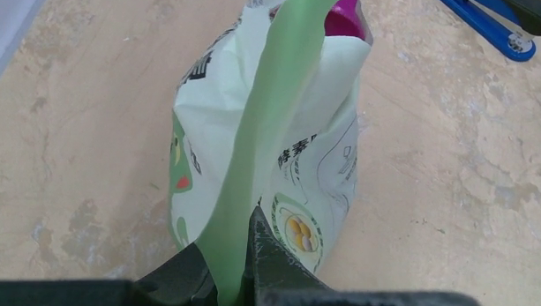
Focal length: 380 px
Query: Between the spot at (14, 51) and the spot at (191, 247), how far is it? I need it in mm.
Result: roughly 530 mm
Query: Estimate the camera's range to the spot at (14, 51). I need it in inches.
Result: roughly 19.3 in
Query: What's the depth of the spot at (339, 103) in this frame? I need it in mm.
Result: roughly 205 mm
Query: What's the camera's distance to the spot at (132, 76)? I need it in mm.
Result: roughly 468 mm
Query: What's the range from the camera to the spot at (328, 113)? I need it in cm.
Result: roughly 20.2 cm
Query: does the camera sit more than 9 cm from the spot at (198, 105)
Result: yes
